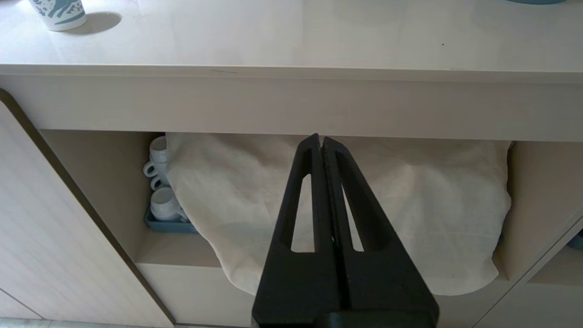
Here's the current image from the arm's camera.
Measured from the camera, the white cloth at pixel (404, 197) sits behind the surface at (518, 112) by 25.9 centimetres.
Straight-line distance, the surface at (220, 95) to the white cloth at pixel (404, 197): 41.7 centimetres.
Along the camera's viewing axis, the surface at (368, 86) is 39.1 centimetres out.
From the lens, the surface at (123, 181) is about 71.0 centimetres away.
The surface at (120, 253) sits 71.4 centimetres from the camera.
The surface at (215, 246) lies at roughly 72.5 centimetres from the camera.
